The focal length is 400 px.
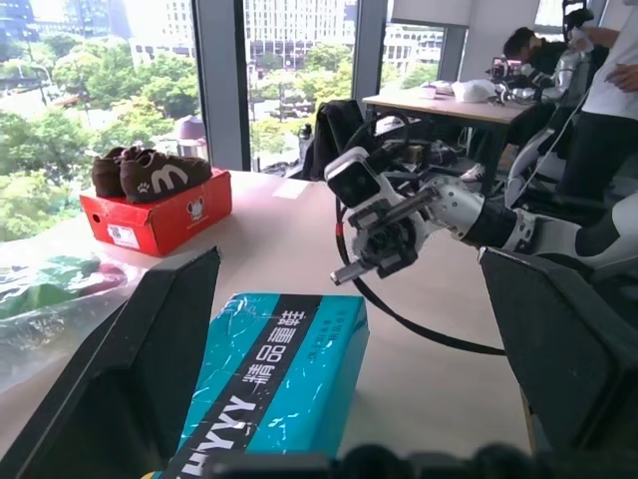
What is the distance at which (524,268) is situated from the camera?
84mm

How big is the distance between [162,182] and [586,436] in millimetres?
535

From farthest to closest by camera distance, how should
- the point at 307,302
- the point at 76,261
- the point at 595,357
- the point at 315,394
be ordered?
the point at 76,261
the point at 307,302
the point at 315,394
the point at 595,357

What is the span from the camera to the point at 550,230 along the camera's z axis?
0.41m

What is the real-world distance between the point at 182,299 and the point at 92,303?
14.93 inches

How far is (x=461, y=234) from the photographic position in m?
0.41

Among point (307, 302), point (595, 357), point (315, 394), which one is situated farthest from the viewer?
point (307, 302)

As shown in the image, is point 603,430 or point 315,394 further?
point 315,394

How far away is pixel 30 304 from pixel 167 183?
22.8 cm

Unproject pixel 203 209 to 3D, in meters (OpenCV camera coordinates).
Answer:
(-0.174, -0.043, 0.595)

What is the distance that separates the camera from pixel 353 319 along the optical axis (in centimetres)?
30.0

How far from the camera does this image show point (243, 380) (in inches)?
9.94

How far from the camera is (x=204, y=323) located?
8.9 centimetres

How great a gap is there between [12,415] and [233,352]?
0.21m

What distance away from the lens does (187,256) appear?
0.09 m

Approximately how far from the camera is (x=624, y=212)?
14.67 inches

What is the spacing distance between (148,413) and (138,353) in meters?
0.01

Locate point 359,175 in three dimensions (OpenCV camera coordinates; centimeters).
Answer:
(3.4, -5.3, 34.1)

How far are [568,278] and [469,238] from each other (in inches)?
13.71

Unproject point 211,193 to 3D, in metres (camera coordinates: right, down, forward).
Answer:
(-0.164, -0.067, 0.602)

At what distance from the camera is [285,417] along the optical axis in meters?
0.23

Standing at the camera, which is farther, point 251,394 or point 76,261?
point 76,261

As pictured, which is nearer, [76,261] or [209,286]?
[209,286]
